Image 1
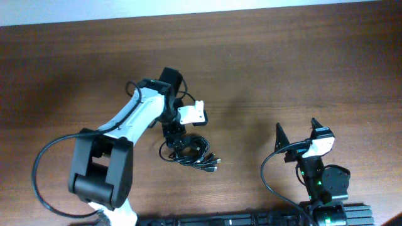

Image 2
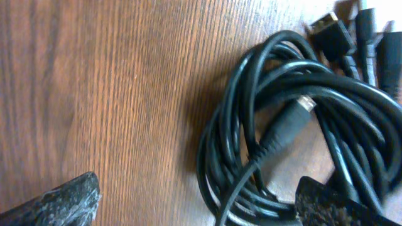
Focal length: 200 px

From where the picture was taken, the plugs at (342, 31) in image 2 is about 0.114 metres away.
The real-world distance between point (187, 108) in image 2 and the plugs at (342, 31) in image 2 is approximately 0.099 metres.
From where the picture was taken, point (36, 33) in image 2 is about 0.101 metres away.
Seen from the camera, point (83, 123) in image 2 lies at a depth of 0.115 metres.
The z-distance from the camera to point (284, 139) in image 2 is 0.103 metres.
